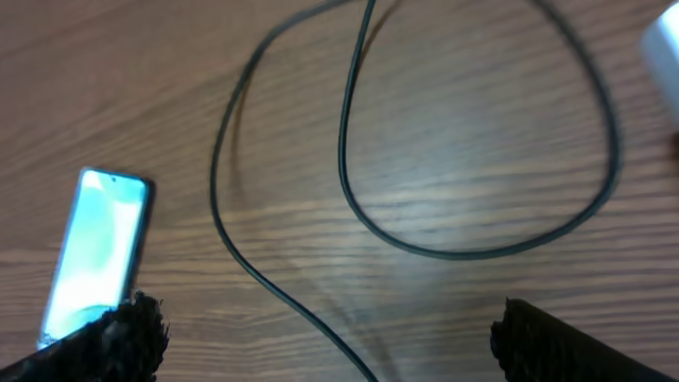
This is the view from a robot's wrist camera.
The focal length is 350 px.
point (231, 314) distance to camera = 9.7 inches
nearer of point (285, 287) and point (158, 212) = point (285, 287)
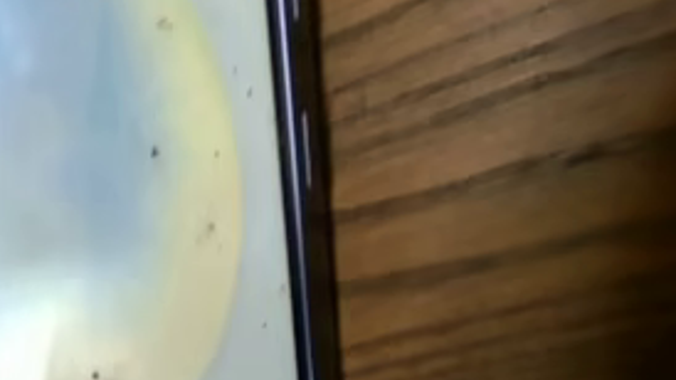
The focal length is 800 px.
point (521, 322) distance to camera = 4.1 inches
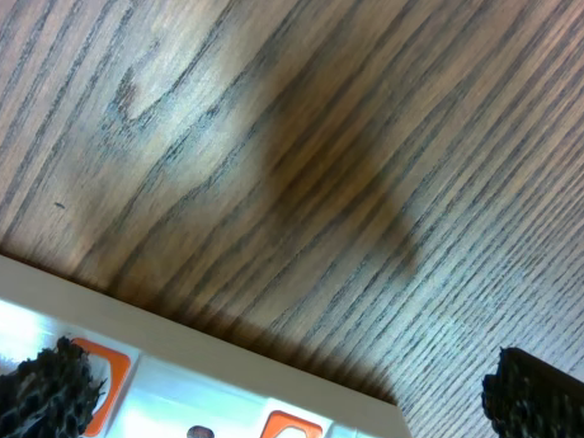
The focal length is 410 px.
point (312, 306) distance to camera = 4.9 inches
